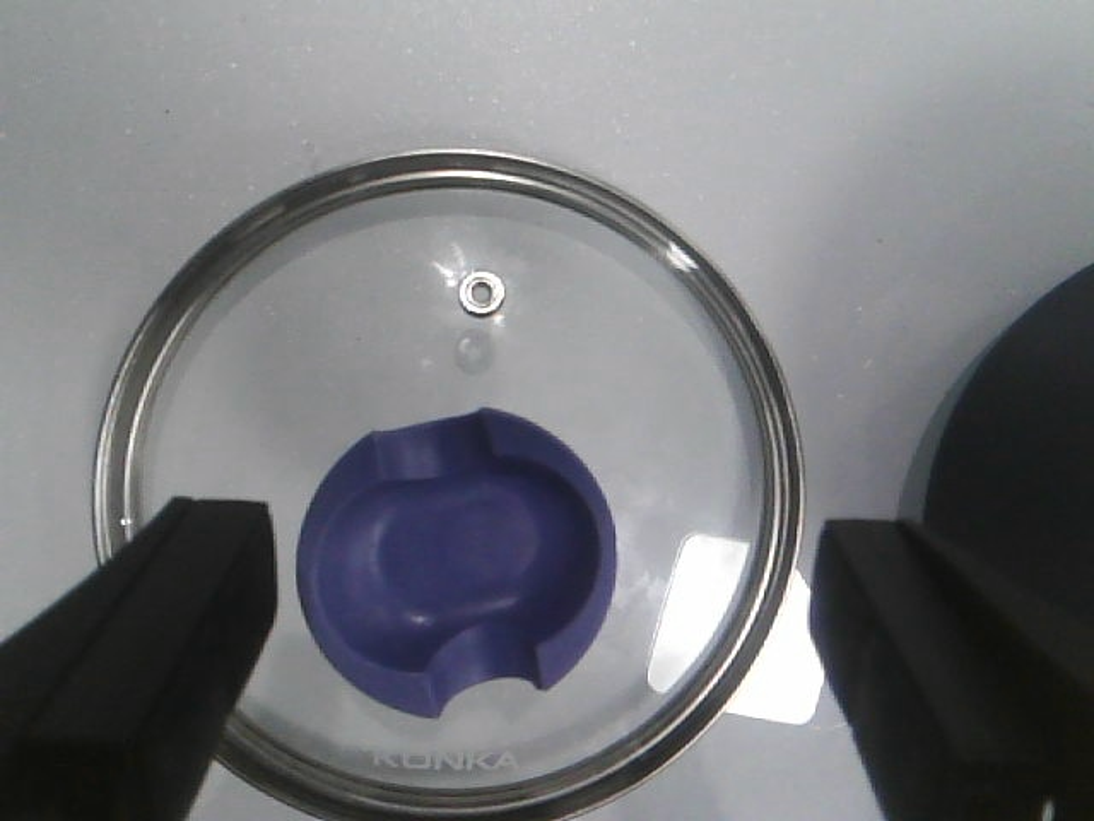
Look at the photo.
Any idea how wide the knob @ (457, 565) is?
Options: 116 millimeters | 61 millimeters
61 millimeters
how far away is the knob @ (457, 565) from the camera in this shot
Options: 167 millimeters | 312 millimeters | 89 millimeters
167 millimeters
